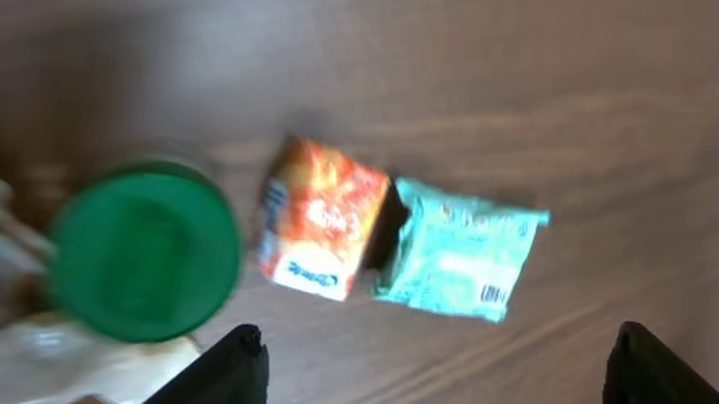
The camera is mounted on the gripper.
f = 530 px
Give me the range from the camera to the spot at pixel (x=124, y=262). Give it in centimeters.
Approx. 20 centimeters

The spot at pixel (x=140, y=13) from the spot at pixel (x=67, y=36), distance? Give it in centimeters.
Approx. 3 centimeters

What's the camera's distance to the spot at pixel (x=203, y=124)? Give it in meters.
Approx. 0.27 meters

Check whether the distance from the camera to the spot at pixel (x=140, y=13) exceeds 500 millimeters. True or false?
False

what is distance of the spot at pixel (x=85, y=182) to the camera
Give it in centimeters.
Approx. 26 centimeters

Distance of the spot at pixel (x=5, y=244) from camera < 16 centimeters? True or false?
False

